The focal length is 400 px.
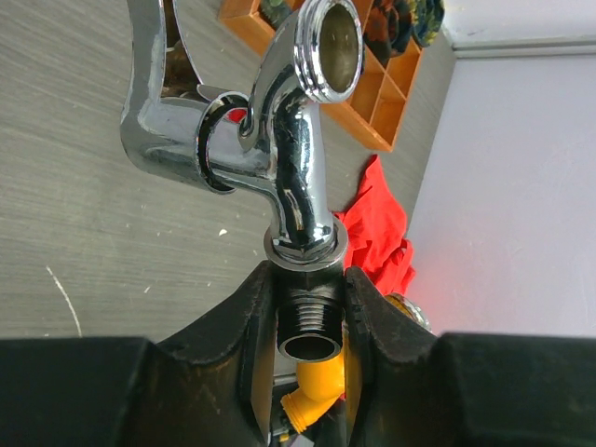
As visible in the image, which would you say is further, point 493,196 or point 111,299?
point 493,196

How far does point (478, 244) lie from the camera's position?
0.803 m

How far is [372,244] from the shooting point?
2.239 feet

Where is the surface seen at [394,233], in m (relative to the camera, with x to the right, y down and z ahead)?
(0.180, 0.018, 0.744)

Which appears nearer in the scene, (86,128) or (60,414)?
(60,414)

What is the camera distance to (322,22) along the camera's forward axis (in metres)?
0.085

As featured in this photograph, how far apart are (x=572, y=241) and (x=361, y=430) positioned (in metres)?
0.800

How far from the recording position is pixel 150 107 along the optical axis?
11.2cm

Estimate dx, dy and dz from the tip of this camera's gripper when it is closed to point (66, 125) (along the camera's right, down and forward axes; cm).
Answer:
(-18.6, -9.7, 17.4)

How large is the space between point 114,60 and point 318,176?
0.309m

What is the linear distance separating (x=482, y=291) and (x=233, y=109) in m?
0.791

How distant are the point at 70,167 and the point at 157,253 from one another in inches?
4.66

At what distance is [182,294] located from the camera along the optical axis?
0.445 meters

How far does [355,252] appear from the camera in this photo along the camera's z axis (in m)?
0.673

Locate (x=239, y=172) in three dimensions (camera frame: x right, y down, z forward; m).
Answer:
(-0.015, -0.013, 0.103)

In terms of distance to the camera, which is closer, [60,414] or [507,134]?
[60,414]

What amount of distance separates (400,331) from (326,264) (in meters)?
0.038

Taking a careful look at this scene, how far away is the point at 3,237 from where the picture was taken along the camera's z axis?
1.007 ft

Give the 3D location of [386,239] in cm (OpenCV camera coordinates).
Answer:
(16.5, 3.0, 73.7)

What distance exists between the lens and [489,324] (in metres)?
0.763

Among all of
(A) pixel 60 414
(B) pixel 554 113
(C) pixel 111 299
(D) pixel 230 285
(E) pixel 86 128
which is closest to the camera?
(A) pixel 60 414

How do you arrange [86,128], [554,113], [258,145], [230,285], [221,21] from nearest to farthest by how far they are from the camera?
1. [258,145]
2. [86,128]
3. [221,21]
4. [230,285]
5. [554,113]

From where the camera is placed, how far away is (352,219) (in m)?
0.655

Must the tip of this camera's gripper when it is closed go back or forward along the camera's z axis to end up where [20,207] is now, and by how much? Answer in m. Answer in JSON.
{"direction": "forward", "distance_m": 0.162}

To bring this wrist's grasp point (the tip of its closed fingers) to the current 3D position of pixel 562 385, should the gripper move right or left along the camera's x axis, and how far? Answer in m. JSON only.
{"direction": "right", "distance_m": 0.018}

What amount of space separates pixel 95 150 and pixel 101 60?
7.4 cm

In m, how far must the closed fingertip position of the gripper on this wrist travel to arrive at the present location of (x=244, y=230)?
0.355
